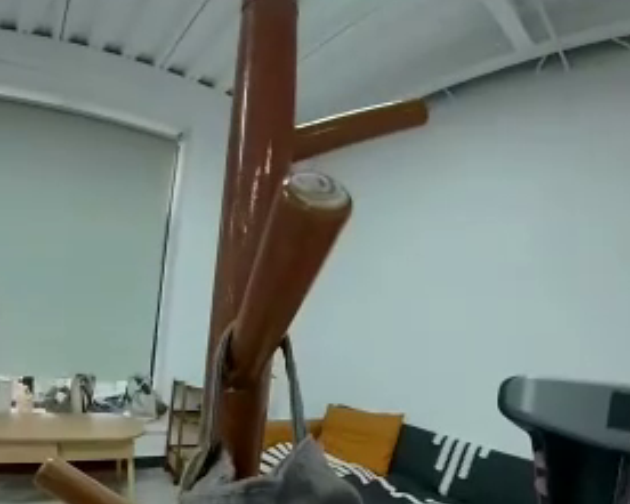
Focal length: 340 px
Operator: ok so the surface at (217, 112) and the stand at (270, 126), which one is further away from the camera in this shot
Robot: surface at (217, 112)
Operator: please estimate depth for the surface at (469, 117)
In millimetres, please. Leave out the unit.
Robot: 2274
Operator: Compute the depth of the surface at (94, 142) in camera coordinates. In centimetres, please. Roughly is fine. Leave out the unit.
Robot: 226
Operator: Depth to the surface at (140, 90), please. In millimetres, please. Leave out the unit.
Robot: 2369
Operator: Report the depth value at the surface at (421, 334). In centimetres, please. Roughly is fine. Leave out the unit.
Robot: 210
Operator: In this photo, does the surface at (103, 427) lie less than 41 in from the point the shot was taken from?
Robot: No.
